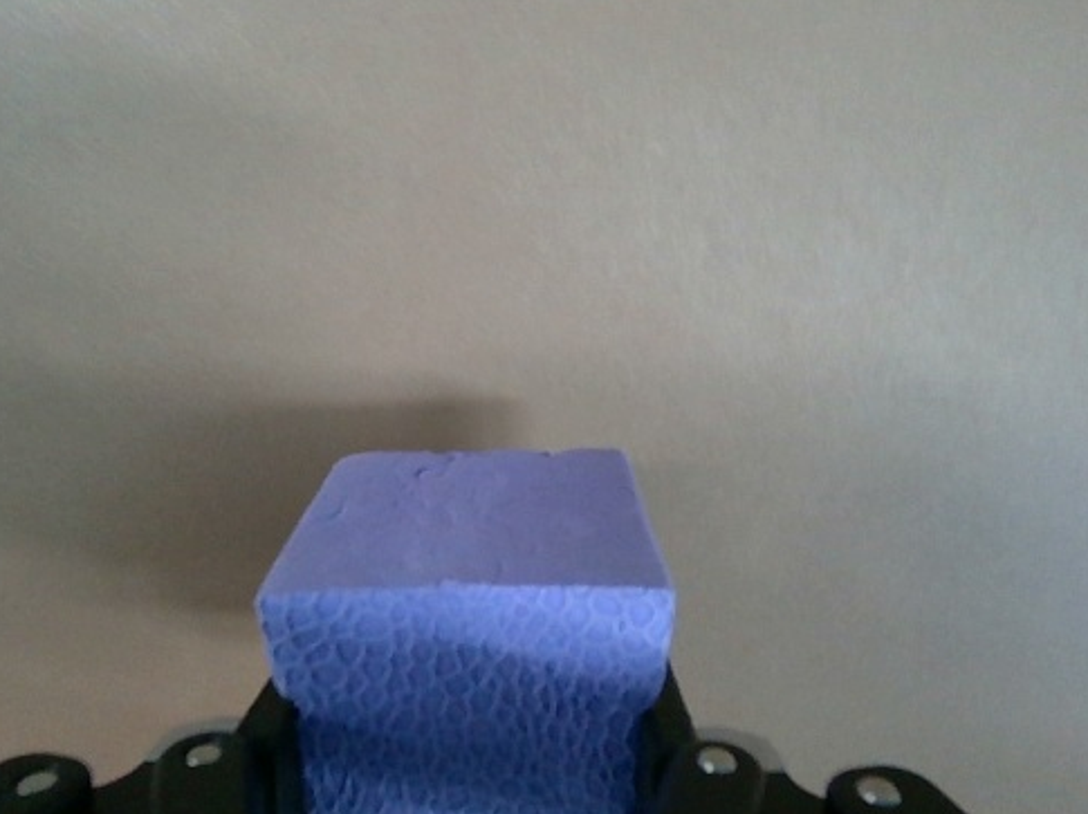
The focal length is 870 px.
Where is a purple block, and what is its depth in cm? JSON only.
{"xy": [465, 606], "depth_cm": 12.1}
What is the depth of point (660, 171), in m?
0.211
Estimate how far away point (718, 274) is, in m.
0.218
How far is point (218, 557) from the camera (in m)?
0.217
